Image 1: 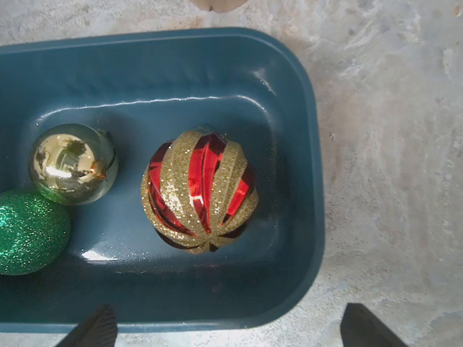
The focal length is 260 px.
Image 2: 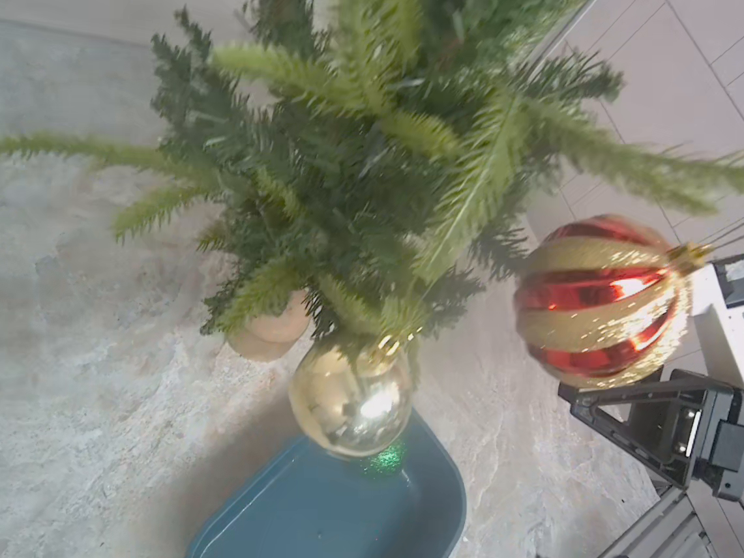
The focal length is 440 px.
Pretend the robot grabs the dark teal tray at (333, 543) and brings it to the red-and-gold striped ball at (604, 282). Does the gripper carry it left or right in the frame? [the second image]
Right.
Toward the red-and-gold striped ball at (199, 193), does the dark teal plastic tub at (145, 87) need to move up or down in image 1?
Down.
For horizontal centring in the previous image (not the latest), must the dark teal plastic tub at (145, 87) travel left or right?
Right.
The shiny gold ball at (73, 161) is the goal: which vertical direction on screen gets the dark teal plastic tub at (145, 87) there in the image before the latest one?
Down.
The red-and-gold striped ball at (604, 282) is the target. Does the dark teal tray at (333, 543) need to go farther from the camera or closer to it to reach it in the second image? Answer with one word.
Closer.
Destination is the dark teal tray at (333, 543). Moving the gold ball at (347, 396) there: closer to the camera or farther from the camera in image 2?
Farther.
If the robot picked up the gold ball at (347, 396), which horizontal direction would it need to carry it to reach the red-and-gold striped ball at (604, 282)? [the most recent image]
Right.
